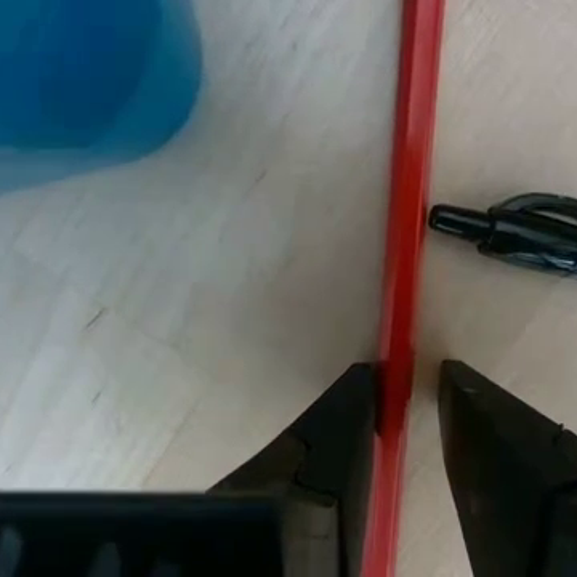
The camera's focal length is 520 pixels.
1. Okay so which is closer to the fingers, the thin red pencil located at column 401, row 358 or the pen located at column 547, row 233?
thin red pencil
